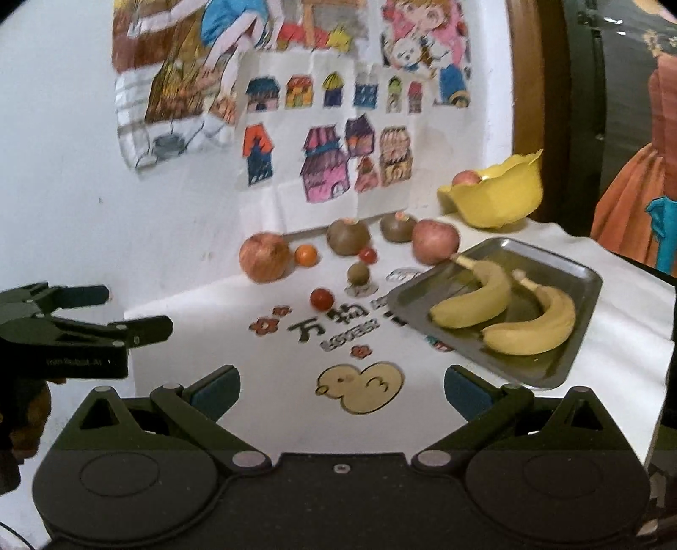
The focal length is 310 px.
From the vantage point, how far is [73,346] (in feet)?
0.39

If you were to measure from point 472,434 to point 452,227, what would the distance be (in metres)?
0.38

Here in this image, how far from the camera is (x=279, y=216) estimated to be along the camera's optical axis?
0.42 m

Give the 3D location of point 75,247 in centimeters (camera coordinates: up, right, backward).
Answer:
(5.2, -32.0, -27.9)

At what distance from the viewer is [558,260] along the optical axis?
405 mm

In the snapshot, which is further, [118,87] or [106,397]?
[118,87]

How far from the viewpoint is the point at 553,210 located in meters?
0.68

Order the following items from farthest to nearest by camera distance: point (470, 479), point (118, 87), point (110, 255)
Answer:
point (110, 255) > point (118, 87) > point (470, 479)

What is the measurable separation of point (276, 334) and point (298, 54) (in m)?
0.36

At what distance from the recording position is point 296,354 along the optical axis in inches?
11.22

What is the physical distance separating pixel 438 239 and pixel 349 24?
0.35 meters

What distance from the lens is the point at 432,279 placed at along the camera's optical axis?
0.38m

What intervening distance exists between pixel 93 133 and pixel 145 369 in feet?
0.89

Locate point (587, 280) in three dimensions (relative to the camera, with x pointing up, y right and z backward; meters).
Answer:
(0.016, 0.363, -0.365)

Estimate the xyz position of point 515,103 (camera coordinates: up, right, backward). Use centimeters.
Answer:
(41.8, 38.6, -53.4)

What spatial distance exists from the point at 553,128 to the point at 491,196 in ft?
1.13

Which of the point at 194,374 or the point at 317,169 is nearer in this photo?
the point at 194,374

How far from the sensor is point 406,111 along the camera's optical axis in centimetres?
47.5

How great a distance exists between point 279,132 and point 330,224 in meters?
0.16

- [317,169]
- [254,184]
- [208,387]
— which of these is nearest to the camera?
[208,387]

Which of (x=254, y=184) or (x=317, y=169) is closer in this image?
(x=254, y=184)

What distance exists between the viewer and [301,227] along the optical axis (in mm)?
445

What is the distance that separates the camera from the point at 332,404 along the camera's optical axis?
23.3cm
